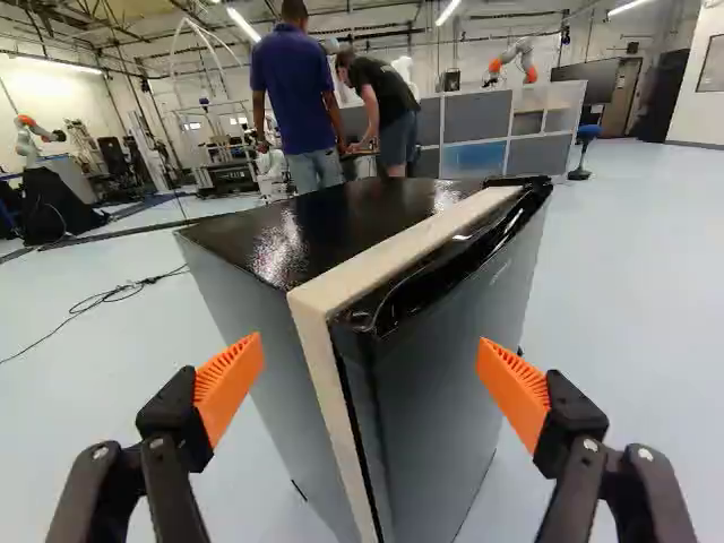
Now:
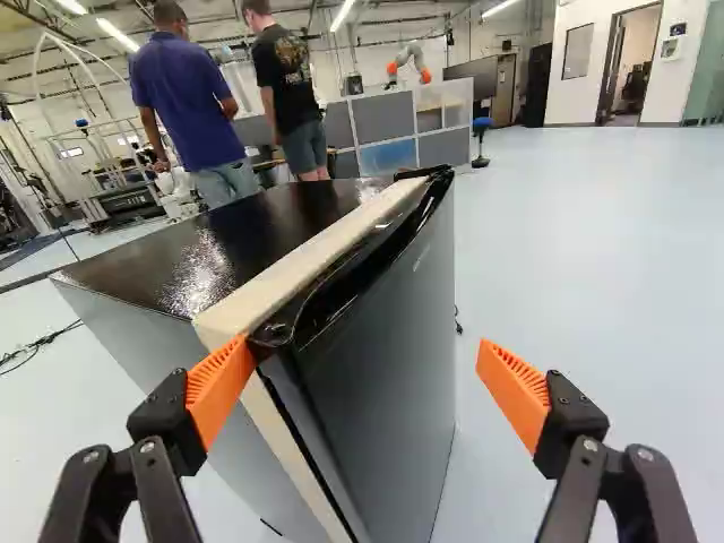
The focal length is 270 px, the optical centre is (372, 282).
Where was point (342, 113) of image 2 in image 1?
[433, 110]
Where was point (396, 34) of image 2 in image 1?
[505, 30]
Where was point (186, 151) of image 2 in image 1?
[286, 135]
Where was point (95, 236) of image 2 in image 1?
[201, 201]
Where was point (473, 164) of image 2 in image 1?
[570, 176]
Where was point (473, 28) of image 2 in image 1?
[595, 27]
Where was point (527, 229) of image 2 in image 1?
[623, 257]
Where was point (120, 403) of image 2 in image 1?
[198, 345]
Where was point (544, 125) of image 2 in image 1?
[666, 140]
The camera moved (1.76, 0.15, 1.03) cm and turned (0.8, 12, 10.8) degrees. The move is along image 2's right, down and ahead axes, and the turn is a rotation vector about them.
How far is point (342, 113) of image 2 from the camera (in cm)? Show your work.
In image 1: (433, 110)
Lens distortion: small
With the camera's turn undone = (433, 110) rotated by (-0.8, -12, -10.8) degrees = (344, 114)
Shift in x = 344 − 342 = 2 px, too small to triangulate
Depth by eye ≈ 321.4 cm
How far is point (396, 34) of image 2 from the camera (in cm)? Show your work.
In image 1: (505, 30)
Lens distortion: too large to triangulate
Depth by eye ≈ 654.1 cm
